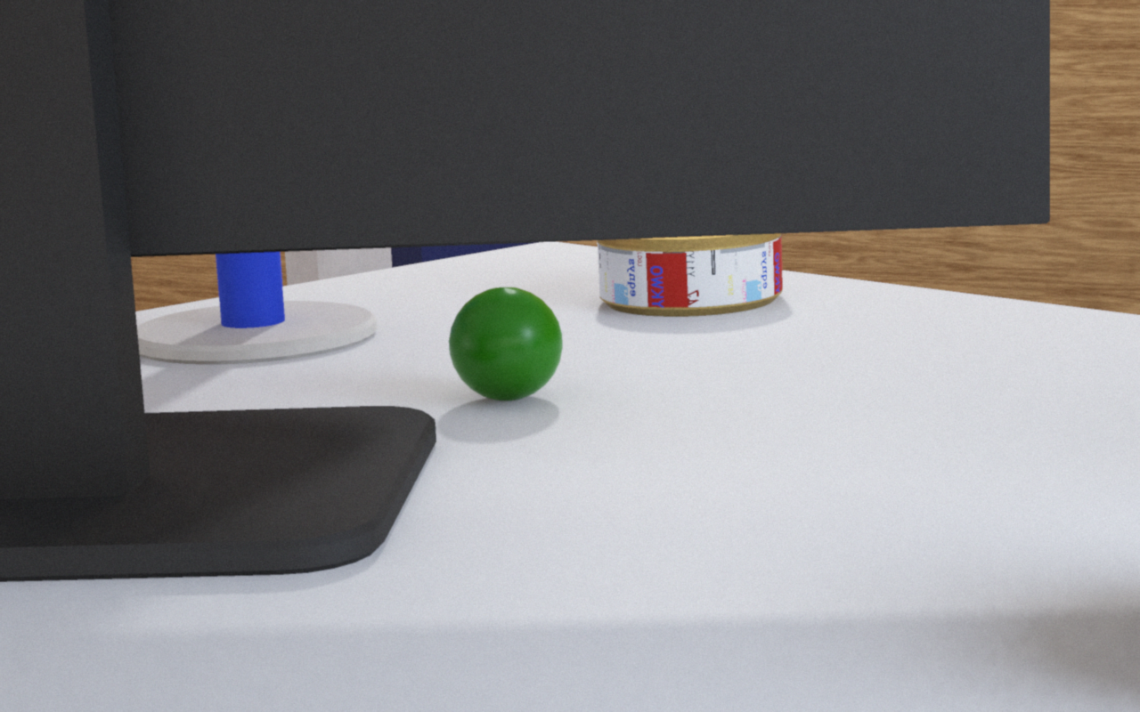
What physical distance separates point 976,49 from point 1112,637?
19.8 centimetres

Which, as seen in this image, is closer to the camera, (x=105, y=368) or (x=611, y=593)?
(x=611, y=593)

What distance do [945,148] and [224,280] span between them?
392 millimetres

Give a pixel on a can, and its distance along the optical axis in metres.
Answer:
[690, 274], 0.932 metres

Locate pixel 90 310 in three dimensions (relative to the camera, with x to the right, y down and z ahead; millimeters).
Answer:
(-144, -14, 629)

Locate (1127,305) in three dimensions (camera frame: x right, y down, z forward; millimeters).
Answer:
(911, -82, 3429)

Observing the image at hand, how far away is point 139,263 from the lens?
4.609 meters

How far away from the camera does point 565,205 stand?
0.640 metres

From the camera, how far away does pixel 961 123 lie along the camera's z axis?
0.627 meters

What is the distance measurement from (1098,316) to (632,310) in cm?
20.4

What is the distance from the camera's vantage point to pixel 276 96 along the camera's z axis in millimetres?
639

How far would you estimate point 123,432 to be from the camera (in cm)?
63.6

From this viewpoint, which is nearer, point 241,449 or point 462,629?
point 462,629

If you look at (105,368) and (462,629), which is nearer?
(462,629)

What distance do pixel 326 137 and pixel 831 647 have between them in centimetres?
23.5

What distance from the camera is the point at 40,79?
61.6 centimetres

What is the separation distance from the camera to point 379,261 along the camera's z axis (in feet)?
9.412

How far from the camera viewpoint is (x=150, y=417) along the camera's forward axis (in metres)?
0.744
